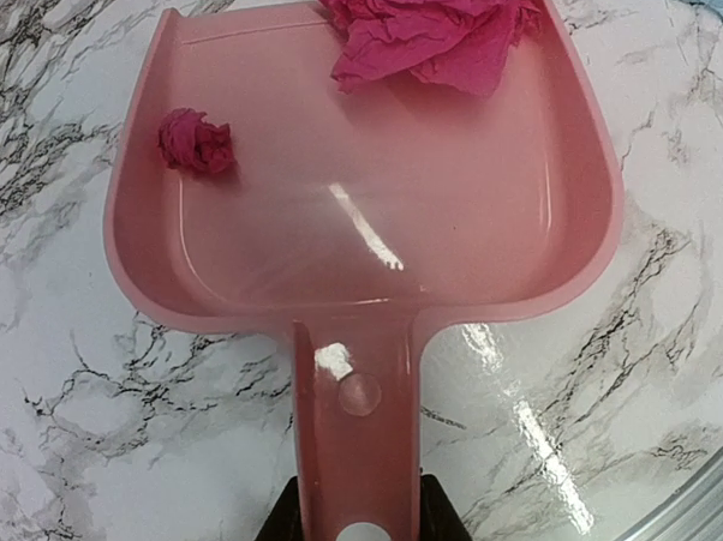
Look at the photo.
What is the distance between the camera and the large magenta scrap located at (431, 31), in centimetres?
Around 10.5 cm.
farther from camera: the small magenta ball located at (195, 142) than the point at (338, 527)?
Yes.
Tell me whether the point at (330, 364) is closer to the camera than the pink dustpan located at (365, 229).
Yes.
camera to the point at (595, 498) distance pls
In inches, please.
Around 5.5 in.
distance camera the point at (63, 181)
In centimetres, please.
Around 14.0 cm.
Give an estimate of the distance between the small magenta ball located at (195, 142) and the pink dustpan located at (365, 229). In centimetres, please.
Around 5.8 cm.
